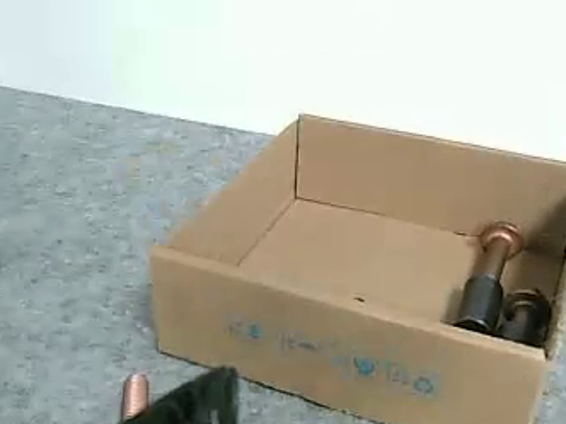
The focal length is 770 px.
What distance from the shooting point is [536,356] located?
248 millimetres

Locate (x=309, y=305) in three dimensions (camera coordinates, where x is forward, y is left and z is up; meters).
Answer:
(0.276, -0.010, -0.034)

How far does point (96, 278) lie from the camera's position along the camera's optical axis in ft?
1.231

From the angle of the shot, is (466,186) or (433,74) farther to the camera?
(433,74)

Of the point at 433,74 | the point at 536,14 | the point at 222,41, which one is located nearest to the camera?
the point at 536,14

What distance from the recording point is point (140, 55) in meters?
0.537

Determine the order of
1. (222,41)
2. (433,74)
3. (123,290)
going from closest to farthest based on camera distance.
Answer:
1. (123,290)
2. (433,74)
3. (222,41)

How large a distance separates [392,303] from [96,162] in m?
0.224

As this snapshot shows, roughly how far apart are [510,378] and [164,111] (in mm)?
360

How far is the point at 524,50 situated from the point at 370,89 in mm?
95

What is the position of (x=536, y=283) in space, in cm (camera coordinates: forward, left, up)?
(36.5, -12.1, -3.4)

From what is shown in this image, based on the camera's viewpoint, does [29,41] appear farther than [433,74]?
Yes

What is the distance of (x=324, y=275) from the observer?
1.224 feet

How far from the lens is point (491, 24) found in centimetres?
43.6

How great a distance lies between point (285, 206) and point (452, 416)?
18.1 cm

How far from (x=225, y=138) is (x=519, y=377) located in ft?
0.995

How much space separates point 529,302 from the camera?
331 millimetres

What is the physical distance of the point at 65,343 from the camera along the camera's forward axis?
1.087 feet

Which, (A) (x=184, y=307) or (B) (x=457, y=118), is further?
(B) (x=457, y=118)

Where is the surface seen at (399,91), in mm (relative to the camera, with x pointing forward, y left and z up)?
(476, -72, 74)

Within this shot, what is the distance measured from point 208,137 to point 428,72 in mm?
150

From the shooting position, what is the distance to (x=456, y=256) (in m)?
0.388

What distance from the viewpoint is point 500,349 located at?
9.90 inches
